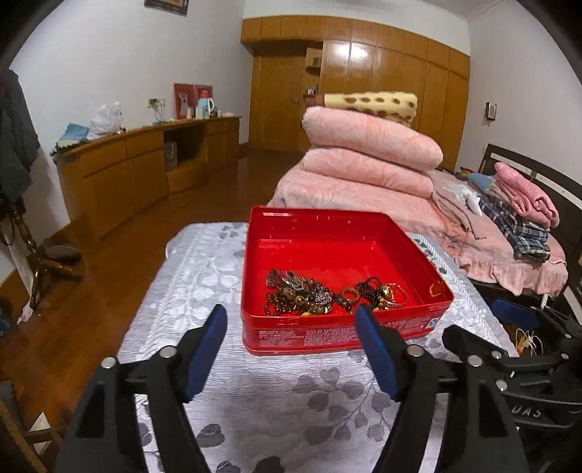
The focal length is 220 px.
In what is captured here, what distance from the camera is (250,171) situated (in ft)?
7.974

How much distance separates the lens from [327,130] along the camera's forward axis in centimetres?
84.0

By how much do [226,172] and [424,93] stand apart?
9.760 ft

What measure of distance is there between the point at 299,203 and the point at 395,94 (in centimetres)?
69.5

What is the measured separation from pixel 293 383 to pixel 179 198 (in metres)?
1.844

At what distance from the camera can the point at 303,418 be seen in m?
0.161

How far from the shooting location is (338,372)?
0.676 feet

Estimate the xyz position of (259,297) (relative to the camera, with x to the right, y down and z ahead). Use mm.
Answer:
(-41, 65, 285)

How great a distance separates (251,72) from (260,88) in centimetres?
39.2

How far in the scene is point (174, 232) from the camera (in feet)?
4.179

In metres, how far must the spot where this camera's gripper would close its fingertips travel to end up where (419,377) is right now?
0.086

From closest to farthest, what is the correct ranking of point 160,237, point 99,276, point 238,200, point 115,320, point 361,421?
point 361,421, point 115,320, point 99,276, point 160,237, point 238,200

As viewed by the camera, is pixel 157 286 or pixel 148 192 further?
pixel 148 192

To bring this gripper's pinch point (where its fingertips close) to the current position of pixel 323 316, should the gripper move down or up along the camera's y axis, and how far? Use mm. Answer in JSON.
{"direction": "down", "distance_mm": 25}

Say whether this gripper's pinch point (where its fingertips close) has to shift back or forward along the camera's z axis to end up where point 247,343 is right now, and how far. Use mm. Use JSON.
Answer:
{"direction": "forward", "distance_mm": 77}

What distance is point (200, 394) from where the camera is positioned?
16.8 centimetres

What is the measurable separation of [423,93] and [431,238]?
3.194m

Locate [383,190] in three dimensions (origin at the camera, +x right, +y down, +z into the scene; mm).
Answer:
(401, -252, 897)

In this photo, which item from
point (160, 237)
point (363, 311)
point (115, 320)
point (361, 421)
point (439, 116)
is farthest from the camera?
point (439, 116)

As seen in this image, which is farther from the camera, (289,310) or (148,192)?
(148,192)

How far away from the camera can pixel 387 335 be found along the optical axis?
0.083 m

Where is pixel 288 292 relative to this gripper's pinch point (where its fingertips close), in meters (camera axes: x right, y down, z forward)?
(-0.003, 0.018, 0.131)

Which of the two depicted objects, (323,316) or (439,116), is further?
(439,116)

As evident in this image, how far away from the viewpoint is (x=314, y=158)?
3.059ft

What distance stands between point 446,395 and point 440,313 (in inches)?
4.08

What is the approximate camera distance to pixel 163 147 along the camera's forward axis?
1410mm

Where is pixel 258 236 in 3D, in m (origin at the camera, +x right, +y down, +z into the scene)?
(-0.057, -0.019, 0.390)
